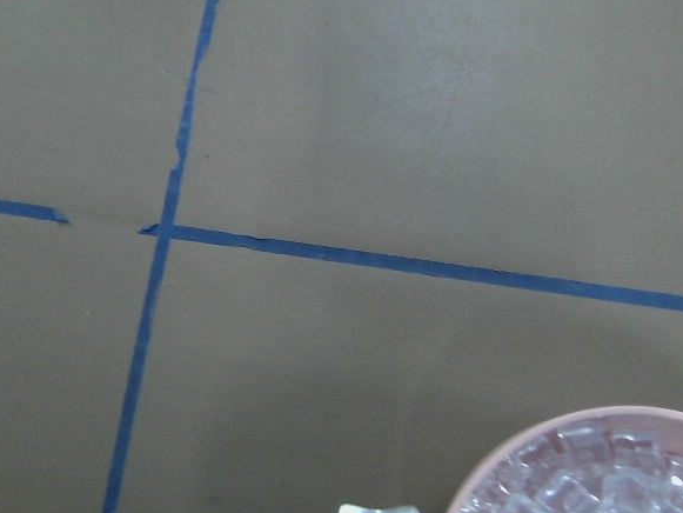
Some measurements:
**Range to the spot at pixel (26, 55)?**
Depth: 41.7 centimeters.

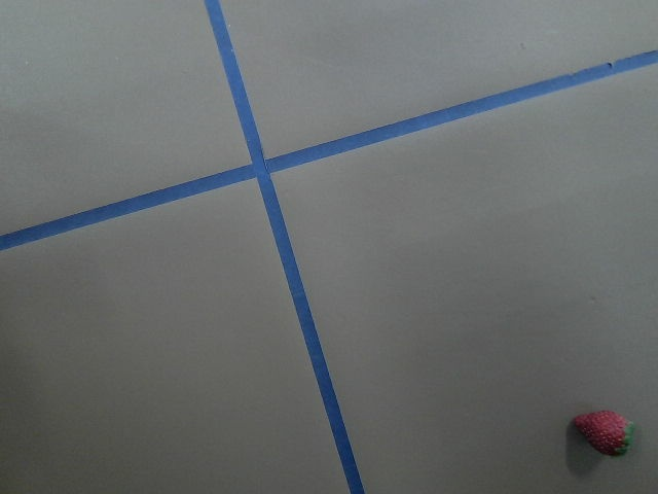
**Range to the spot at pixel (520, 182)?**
Depth: 34.8 centimeters.

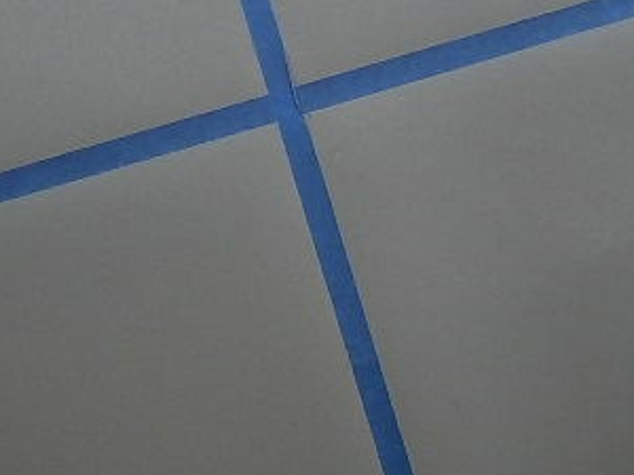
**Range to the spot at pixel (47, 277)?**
Depth: 35.4 centimeters.

